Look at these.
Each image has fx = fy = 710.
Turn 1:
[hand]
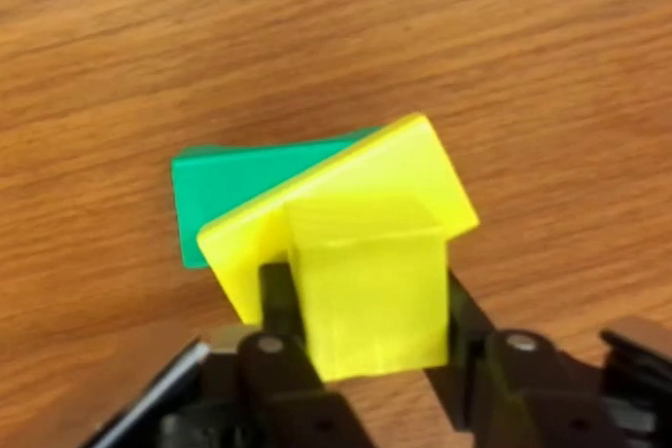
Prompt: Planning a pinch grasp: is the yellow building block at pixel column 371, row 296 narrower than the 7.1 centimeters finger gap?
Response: yes

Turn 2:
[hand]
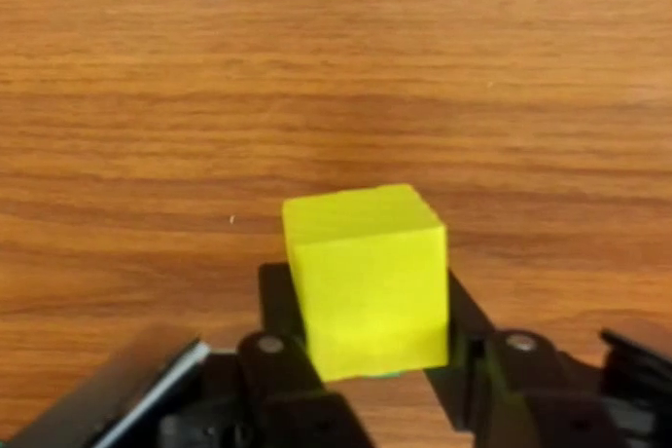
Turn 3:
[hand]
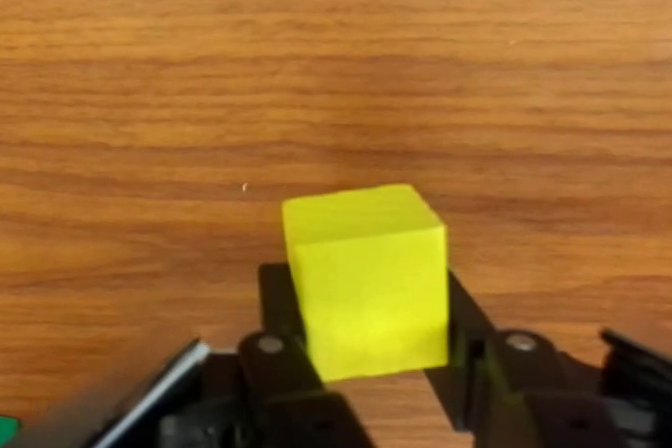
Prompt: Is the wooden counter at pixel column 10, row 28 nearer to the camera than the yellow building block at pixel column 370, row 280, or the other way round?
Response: the yellow building block

